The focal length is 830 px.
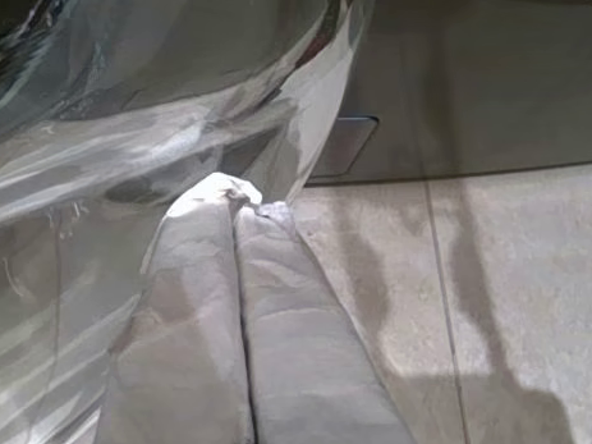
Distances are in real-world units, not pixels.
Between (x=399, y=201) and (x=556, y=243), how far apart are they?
0.147 meters

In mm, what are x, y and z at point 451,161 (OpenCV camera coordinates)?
(130, -51, 759)

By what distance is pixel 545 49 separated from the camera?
0.584 metres

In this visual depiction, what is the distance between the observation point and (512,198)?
81.0cm

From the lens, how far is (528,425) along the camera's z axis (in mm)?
736

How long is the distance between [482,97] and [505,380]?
0.833 ft

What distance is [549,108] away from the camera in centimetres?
68.4

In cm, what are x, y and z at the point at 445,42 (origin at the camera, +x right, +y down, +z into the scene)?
(9.0, -11.3, 55.4)

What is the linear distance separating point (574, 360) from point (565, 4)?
0.351 metres

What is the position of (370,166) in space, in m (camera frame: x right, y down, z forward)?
(0.059, -0.047, 0.742)

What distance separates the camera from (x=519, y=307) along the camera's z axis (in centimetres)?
77.3

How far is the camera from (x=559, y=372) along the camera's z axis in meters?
0.758

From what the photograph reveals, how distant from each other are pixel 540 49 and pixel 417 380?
29.5 cm

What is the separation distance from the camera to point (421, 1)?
504mm

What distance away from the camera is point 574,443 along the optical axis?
29.01 inches

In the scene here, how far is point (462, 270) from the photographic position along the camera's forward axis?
30.55 inches
